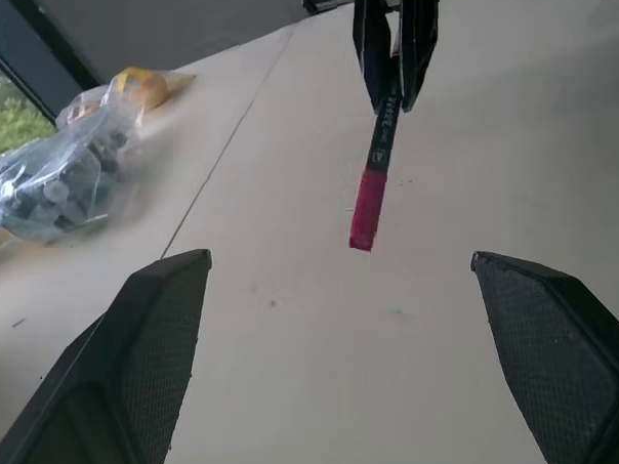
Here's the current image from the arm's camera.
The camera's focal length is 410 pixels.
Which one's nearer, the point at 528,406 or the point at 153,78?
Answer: the point at 528,406
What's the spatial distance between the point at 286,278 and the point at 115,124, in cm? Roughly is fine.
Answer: 33 cm
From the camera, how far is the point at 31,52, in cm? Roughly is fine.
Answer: 80 cm
